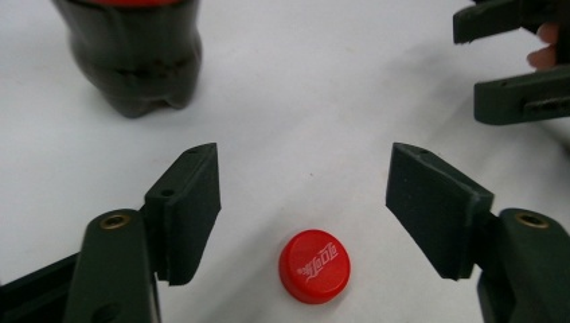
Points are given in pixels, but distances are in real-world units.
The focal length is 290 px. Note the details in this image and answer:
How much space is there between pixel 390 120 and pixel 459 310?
0.405 feet

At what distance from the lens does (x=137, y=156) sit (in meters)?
0.153

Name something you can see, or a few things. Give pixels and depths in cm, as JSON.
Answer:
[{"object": "red bottle cap", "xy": [313, 265], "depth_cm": 12.6}, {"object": "white worktop", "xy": [323, 101], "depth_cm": 20.6}]

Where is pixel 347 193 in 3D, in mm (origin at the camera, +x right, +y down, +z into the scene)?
(36, 18, 167)

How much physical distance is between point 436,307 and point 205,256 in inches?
4.47

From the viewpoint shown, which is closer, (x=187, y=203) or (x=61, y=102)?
(x=187, y=203)

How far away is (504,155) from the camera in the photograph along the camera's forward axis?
21.7cm

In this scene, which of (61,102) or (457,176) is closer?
(457,176)

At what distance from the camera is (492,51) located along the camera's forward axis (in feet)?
1.008

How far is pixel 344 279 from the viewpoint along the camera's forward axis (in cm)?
12.6

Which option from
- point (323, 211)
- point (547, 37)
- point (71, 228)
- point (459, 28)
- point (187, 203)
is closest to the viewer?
point (187, 203)

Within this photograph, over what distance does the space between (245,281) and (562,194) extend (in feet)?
0.758

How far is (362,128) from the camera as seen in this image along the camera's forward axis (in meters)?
0.199

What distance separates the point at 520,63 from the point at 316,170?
28.9 cm

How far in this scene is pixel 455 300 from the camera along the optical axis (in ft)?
0.474

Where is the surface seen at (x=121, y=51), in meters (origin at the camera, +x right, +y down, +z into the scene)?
(-0.070, -0.047, 0.124)

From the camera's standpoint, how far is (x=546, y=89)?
0.435 feet

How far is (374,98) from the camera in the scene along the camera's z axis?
0.721ft
